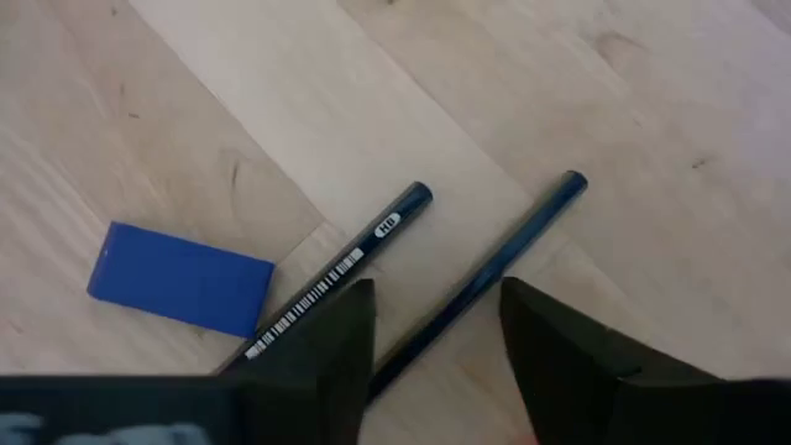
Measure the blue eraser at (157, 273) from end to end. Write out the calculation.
Physical size ≈ 4.3 cm
Edge pixels: (99, 258), (263, 301)
Size in pixels = √((263 - 99)² + (301 - 258)²) = 170 px
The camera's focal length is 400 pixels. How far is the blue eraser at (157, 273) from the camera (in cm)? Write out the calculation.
Distance = focal length · physical size / size in pixels = 400 · 4.3 / 170 = 10.1 cm
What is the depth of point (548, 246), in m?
0.110
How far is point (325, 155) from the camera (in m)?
0.110
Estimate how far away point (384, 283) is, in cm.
10.6
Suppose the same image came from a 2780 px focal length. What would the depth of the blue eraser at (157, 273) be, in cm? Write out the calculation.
Distance = focal length · physical size / size in pixels = 2780 · 4.3 / 170 = 70.3 cm
